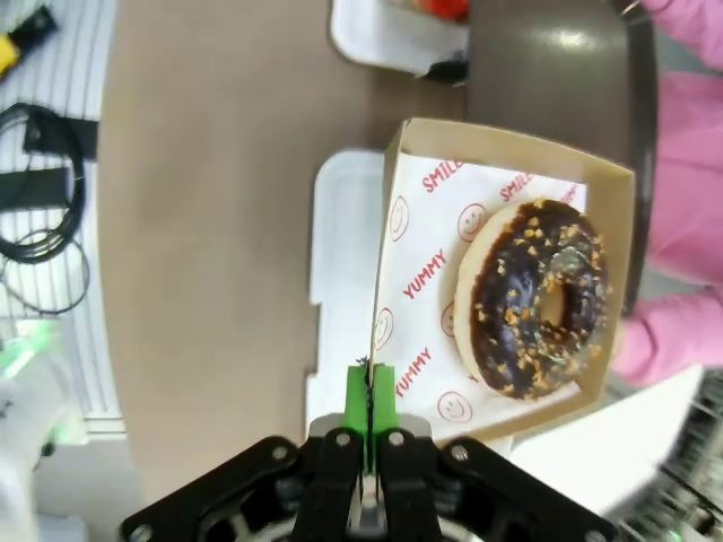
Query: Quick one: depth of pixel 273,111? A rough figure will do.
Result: 43 cm.
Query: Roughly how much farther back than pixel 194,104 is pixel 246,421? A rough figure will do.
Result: 13 cm.
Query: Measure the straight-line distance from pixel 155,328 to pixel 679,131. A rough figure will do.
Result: 83 cm.
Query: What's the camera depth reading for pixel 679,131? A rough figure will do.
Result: 49 cm.
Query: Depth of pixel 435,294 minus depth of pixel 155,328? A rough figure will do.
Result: -26 cm.
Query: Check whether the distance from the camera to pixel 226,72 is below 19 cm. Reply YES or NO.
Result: NO.
